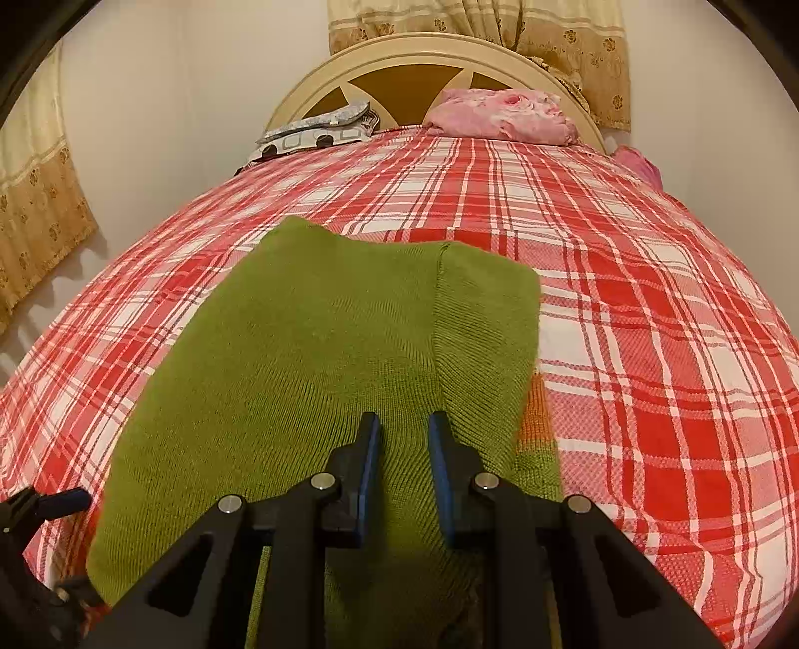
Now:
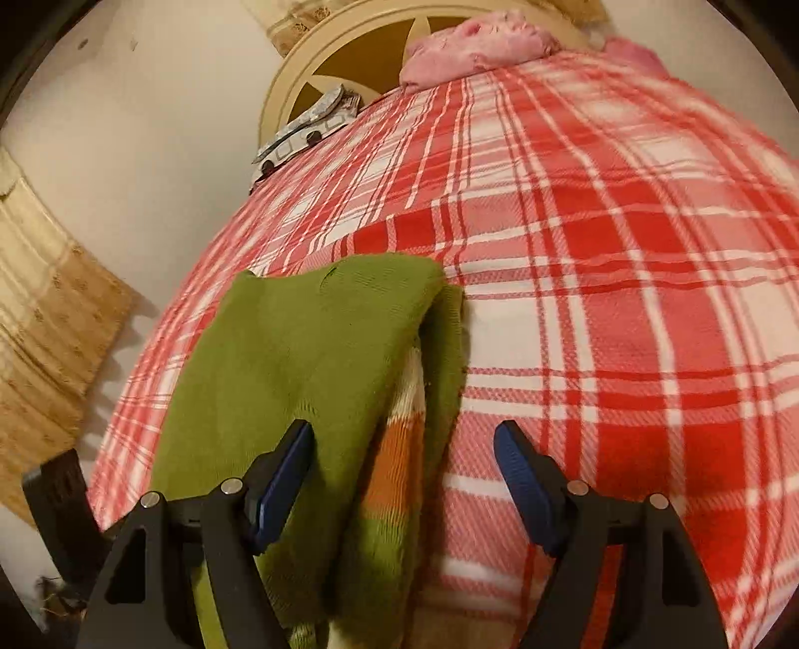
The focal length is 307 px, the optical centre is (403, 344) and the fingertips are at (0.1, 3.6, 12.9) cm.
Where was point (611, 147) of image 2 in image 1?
[626, 238]
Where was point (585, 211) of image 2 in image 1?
[612, 275]
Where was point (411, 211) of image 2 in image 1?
[470, 230]
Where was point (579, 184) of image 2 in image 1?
[606, 256]
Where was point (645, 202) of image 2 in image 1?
[652, 281]
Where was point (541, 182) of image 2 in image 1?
[580, 246]
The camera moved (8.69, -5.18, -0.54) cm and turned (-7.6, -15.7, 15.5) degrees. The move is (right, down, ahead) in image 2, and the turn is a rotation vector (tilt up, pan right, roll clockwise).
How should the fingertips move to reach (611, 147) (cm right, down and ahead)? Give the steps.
Same point in image 1: (626, 238)
Lens distortion: too large to triangulate
Depth ~ 17.2 cm
Right of the camera ~ 17.6 cm
Down from the camera ~ -16.5 cm
From the fingertips = (right, down, depth) - fingertips = (17.6, -16.5, 17.2) - (0.1, 3.6, 12.9) = (17.5, -20.1, 4.3) cm
Between the fingers? no
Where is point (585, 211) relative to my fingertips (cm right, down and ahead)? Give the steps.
Same point in image 1: (612, 275)
Lens distortion: too large to triangulate
Depth ~ 15.1 cm
Right of the camera ~ 11.1 cm
Down from the camera ~ -8.1 cm
From the fingertips = (right, down, depth) - fingertips = (11.1, -8.1, 15.1) - (0.1, 3.6, 12.9) = (11.0, -11.7, 2.2) cm
Between the fingers? no
